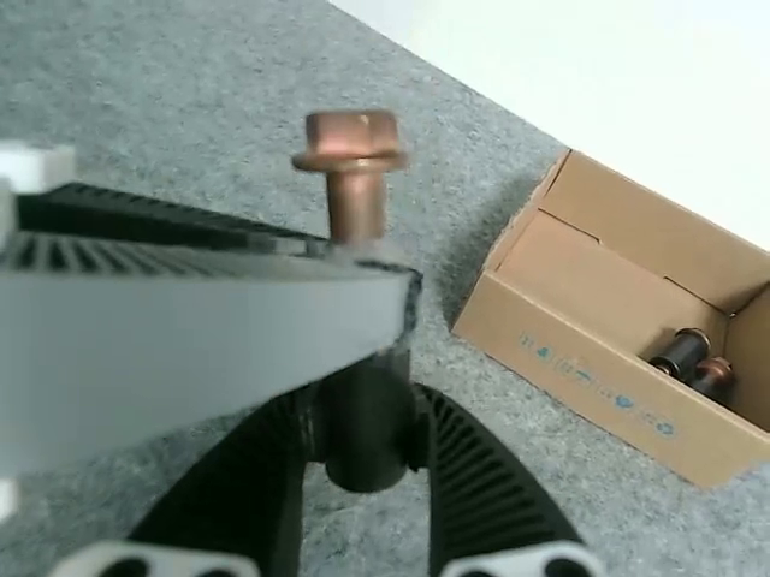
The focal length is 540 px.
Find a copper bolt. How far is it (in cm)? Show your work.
Pixel: (351, 144)
Endpoints: (349, 111), (349, 243)
Size in pixels = 243 - 111 = 132 px
Physical size ≈ 2.4 cm
Depth = focal length · physical size / size in pixels = 540 · 2.4 / 132 = 9.8 cm
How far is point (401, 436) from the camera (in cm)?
11.5
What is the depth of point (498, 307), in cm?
26.5
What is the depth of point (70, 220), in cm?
9.6
